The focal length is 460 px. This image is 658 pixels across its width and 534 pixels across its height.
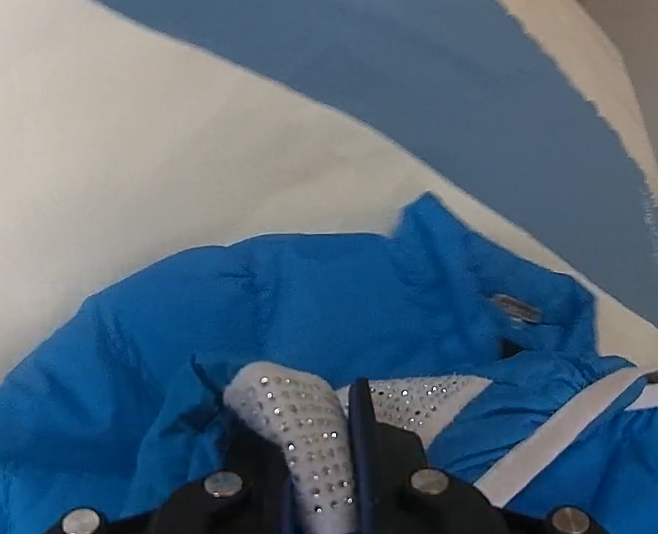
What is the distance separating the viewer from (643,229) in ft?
1.568

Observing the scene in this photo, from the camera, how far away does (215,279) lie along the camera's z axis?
148mm

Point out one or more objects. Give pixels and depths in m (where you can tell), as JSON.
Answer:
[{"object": "collar", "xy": [510, 309]}, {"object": "large blue jacket", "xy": [307, 317], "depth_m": 0.160}]

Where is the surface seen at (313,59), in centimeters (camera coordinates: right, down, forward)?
(-0.7, -10.2, 21.1)

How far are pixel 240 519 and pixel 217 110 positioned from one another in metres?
0.148

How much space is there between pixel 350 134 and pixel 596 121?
424 millimetres

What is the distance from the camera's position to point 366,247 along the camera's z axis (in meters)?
0.183

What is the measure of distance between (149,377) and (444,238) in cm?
13.1

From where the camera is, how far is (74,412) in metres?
0.111

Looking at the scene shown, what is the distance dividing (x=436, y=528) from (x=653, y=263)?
56.2 cm

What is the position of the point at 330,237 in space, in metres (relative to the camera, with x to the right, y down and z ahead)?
(0.001, -0.011, 0.177)

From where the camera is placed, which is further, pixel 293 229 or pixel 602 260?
pixel 602 260

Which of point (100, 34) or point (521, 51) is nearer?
point (100, 34)

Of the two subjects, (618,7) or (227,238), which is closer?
(227,238)

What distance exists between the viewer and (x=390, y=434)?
0.094 m

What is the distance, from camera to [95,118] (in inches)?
5.56

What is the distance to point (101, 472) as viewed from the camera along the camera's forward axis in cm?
11.4

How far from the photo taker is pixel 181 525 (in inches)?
2.51
